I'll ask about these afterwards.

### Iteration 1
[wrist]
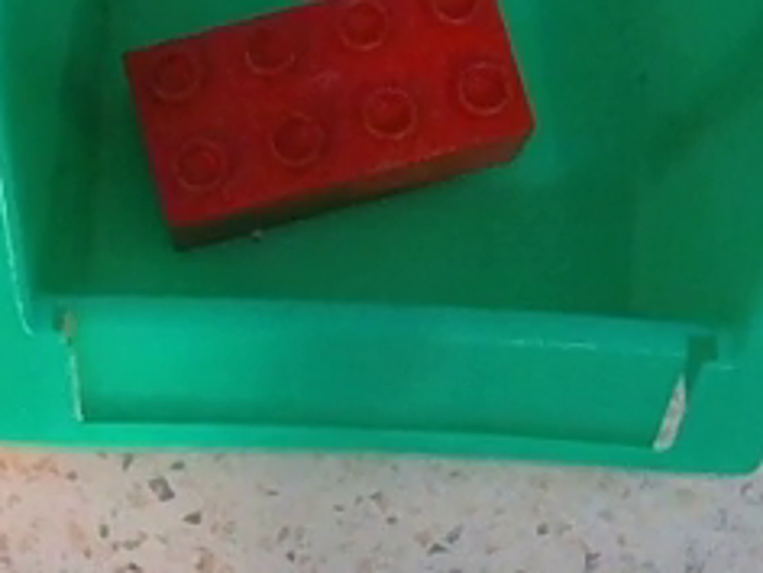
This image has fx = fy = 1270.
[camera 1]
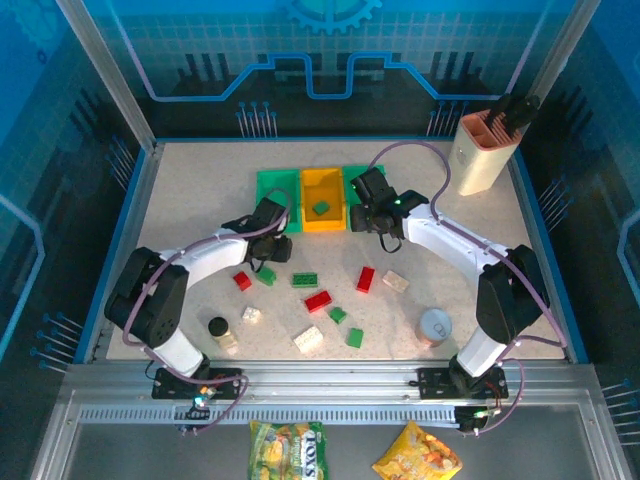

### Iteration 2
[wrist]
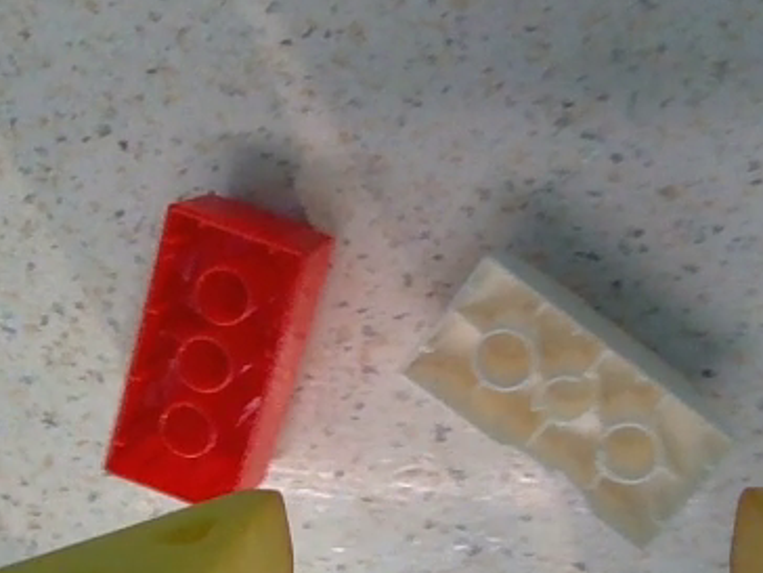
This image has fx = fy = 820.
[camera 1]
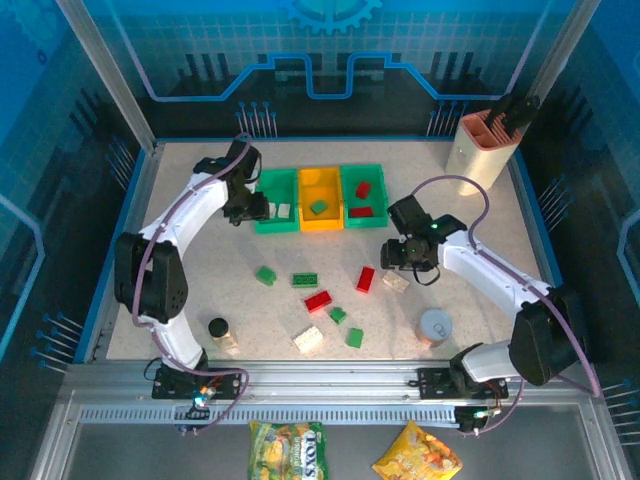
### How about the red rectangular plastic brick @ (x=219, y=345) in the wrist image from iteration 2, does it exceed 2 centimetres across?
Yes

